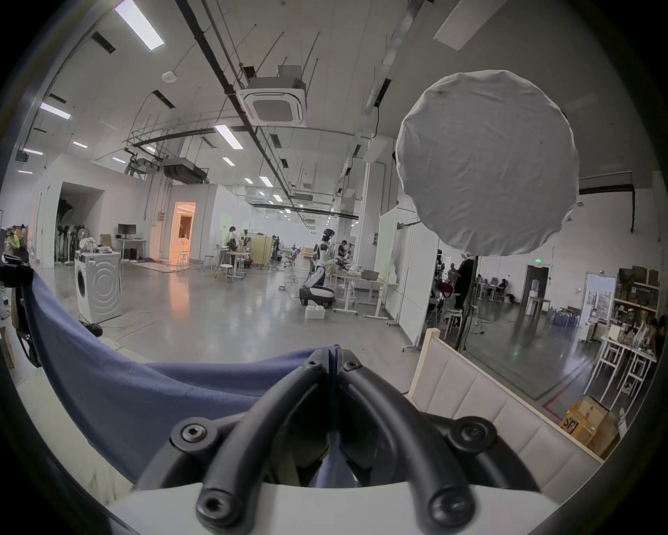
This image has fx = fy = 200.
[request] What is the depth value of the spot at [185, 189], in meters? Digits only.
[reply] 5.399
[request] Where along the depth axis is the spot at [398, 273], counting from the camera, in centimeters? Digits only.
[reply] 367.0
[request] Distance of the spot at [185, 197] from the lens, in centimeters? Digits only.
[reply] 544.5
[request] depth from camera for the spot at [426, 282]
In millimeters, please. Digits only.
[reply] 2447
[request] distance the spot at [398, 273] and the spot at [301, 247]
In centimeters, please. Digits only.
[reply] 415.0
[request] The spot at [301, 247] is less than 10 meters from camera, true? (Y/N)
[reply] Y
